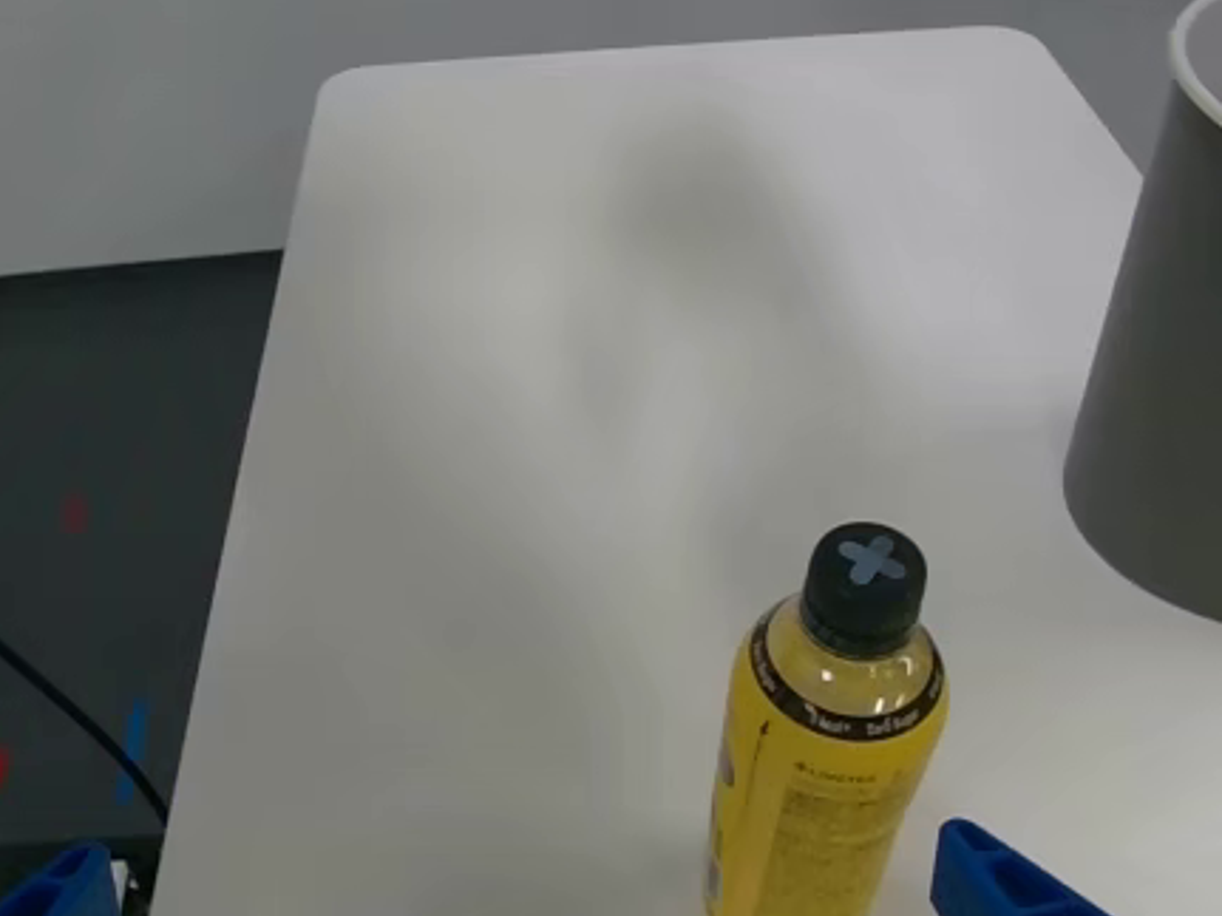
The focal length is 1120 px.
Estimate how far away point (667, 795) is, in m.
0.48
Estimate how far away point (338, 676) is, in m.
0.52
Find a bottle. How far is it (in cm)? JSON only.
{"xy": [832, 718], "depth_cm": 30.5}
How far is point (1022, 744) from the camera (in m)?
0.48
